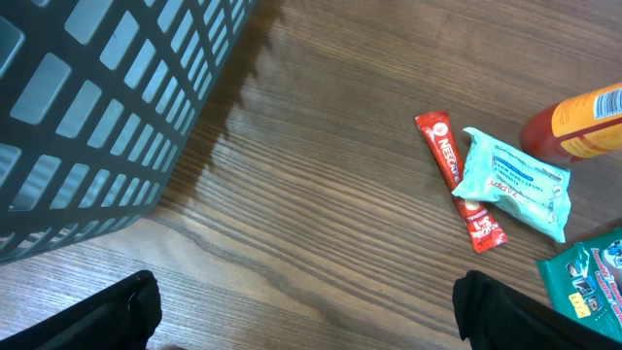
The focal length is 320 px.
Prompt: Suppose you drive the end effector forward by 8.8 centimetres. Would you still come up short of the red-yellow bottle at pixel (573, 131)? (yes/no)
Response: Yes

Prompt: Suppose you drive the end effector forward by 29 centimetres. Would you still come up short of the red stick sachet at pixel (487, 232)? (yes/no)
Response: No

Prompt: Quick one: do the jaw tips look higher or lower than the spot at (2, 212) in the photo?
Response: Lower

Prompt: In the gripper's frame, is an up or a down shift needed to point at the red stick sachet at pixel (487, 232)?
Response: down

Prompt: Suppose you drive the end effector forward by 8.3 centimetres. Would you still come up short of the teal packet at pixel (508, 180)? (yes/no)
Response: Yes

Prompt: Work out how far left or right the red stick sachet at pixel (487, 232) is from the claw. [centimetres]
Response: right: 17.7

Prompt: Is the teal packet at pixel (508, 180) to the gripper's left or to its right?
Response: right

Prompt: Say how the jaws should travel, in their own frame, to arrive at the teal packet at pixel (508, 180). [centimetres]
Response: right: 18.9; down: 6.5; forward: 20.0

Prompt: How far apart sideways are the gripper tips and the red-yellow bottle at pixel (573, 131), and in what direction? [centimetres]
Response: right: 23.8

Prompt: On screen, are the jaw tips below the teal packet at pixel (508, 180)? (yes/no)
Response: Yes

